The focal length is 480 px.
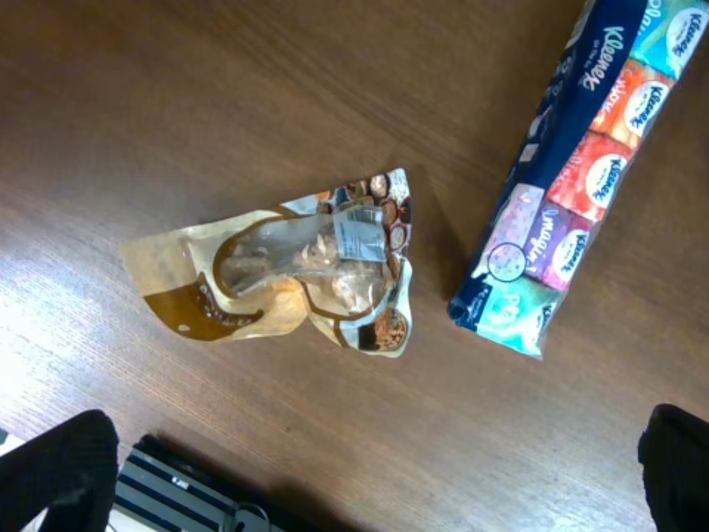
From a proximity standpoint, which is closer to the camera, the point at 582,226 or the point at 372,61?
the point at 582,226

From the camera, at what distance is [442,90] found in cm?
36.8

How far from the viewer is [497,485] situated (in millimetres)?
408

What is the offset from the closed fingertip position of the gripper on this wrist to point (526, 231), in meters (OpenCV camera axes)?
(0.108, -0.058, 0.222)

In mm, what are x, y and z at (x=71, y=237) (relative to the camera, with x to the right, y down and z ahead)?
(-232, -24, 417)

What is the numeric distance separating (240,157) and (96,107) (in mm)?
120

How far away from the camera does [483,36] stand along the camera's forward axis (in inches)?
14.15

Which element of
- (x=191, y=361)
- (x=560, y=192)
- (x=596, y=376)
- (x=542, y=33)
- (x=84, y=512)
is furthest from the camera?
(x=191, y=361)

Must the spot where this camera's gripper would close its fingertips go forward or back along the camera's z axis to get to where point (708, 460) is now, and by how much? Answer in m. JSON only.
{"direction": "back", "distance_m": 0.024}

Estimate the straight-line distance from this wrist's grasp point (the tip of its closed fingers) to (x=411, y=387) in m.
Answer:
0.319

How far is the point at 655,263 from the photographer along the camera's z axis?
0.367m

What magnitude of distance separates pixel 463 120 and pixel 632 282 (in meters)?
0.192

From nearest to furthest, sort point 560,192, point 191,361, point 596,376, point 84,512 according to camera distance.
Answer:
point 84,512
point 560,192
point 596,376
point 191,361

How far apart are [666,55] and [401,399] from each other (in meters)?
0.321

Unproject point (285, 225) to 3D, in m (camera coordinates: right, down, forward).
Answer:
(-0.053, -0.032, 0.388)

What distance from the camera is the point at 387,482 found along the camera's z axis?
41.8cm

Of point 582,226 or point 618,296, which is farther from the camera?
point 618,296

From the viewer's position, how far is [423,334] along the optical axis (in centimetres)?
39.6

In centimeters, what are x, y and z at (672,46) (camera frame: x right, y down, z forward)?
(20.8, -14.4, 29.3)

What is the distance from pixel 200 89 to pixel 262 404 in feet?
0.860

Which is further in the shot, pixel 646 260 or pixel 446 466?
pixel 446 466

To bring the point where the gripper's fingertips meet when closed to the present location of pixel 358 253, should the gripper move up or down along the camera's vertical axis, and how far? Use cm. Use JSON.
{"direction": "up", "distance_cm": 4.3}

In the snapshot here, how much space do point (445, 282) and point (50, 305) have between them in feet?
1.088

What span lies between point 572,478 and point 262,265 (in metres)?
0.320

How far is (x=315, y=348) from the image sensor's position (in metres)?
0.408

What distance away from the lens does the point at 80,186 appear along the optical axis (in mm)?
411

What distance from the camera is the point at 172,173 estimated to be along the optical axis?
1.315 feet
